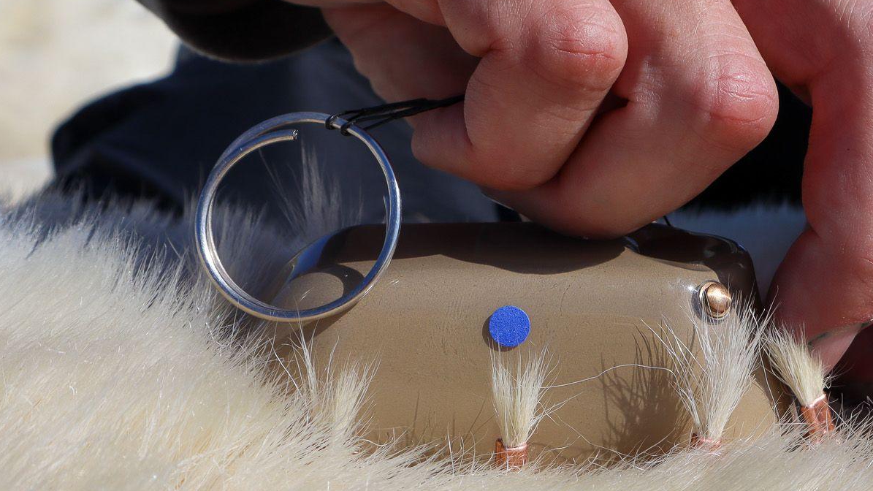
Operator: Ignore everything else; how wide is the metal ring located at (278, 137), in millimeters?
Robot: ~35 mm
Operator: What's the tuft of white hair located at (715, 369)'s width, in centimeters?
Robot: ~1.7 cm
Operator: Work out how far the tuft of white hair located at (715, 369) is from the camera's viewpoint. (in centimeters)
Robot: ~23.6 cm
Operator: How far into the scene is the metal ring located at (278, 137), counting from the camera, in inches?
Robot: ~10.0 in
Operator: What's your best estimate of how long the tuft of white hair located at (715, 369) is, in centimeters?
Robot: ~2.5 cm
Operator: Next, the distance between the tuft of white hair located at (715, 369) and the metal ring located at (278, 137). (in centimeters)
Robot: ~9.2 cm
